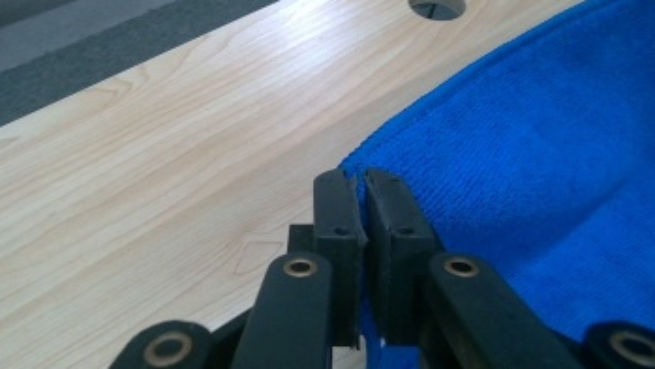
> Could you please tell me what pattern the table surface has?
A light wood grain
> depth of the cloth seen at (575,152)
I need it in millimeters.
Roughly 203mm from the viewpoint.
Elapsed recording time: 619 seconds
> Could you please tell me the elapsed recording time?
619 seconds
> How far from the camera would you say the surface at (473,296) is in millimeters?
Looks like 64mm.
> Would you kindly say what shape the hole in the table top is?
Round
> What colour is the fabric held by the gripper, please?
The fabric is bright blue.
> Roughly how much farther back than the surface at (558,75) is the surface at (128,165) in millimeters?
Just about 61mm.
